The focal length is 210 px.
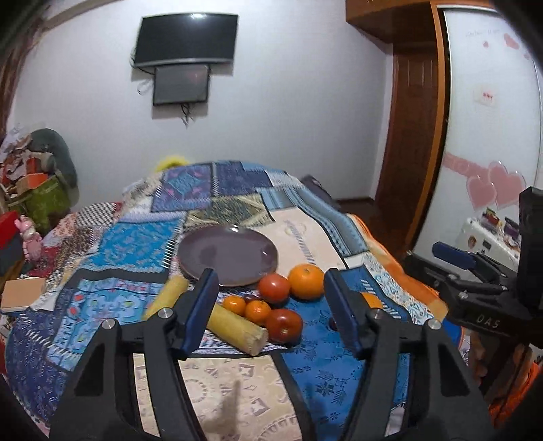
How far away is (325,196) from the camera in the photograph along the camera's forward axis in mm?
1765

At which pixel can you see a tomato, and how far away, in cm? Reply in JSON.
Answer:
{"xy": [273, 288], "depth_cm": 30.2}

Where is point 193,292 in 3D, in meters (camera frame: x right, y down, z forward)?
(-0.037, 0.035, 0.088)

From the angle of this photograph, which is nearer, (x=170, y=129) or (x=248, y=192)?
(x=248, y=192)

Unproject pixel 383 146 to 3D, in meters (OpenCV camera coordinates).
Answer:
(1.259, -0.821, 2.033)

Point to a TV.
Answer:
(184, 39)

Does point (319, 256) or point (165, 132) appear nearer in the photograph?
point (319, 256)

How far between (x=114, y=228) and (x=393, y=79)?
2.675 meters

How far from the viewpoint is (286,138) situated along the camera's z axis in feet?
5.503

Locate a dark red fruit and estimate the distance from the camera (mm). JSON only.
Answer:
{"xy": [284, 326], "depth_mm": 234}

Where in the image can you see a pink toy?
(30, 234)

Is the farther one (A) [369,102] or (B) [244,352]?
(A) [369,102]

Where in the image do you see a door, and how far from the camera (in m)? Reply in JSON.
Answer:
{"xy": [414, 135], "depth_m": 1.612}

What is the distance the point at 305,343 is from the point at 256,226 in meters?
0.351

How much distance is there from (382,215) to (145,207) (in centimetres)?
225.8

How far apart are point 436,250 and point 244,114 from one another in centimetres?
156.8

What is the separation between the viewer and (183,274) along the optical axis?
13.34 inches

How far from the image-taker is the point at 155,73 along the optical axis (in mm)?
982

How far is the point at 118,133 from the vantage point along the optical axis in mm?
1115

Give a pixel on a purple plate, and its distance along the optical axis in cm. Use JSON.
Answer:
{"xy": [227, 254], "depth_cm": 40.6}

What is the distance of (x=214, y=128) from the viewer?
1.417m

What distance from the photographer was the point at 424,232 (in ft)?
3.833

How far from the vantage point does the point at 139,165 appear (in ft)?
4.245
